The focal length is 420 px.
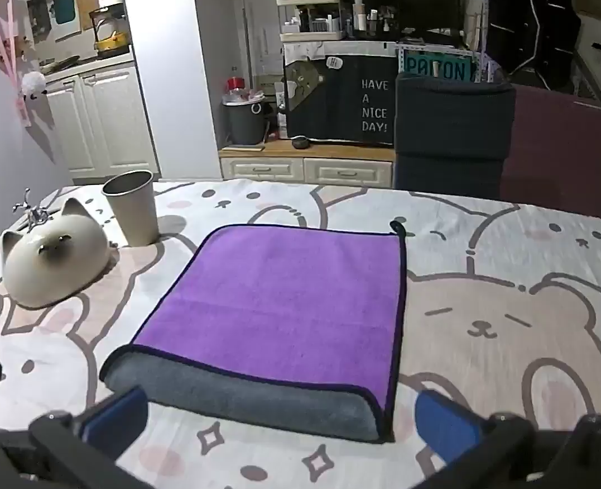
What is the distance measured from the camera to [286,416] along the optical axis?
1.159ft

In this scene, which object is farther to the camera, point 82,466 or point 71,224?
point 71,224

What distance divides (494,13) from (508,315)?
175.7 centimetres

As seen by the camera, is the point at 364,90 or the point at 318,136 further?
the point at 318,136

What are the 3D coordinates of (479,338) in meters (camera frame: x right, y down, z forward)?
(0.203, 0.101, 0.429)

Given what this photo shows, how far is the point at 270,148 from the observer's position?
2.363 m

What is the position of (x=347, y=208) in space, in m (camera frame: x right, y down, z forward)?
(0.077, -0.061, 0.683)

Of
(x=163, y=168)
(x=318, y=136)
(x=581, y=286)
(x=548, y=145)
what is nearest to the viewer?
(x=581, y=286)

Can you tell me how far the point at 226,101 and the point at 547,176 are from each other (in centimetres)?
178.3

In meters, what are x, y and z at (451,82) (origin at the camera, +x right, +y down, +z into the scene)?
(0.455, -0.500, 1.137)

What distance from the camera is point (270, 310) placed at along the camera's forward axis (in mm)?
483

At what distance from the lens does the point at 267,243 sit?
60.1 centimetres

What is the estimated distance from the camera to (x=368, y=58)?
1.993 meters

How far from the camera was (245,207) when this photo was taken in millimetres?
710

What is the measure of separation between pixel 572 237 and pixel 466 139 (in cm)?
70.3

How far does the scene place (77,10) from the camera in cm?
244.1

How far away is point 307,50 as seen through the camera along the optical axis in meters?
2.053

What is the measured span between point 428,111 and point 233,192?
28.88 inches

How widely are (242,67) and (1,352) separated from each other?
2.423m

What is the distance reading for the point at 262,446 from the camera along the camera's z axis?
0.339 metres

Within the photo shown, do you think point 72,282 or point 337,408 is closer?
point 337,408

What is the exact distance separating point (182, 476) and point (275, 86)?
7.620ft

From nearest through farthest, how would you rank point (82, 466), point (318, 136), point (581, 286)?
point (82, 466) < point (581, 286) < point (318, 136)
